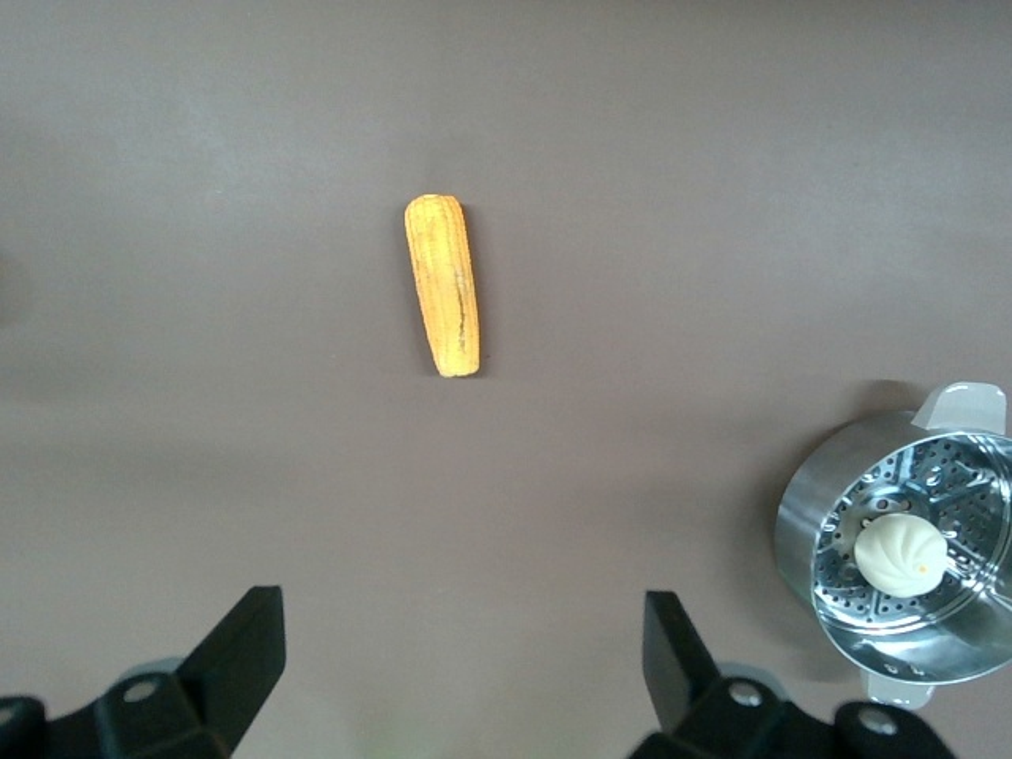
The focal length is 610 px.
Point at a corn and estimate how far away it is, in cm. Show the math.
Location: (434, 217)
Opposite edges: (430, 195), (459, 375)
Apparent span = √((459 - 430)² + (375 - 195)²) = 182 px
Real span ≈ 15.2 cm
Depth = focal length × real span / apparent span = 610 × 15.2 / 182 = 50.9 cm
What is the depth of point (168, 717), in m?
0.097
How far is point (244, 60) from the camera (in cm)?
51.4
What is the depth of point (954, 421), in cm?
52.5
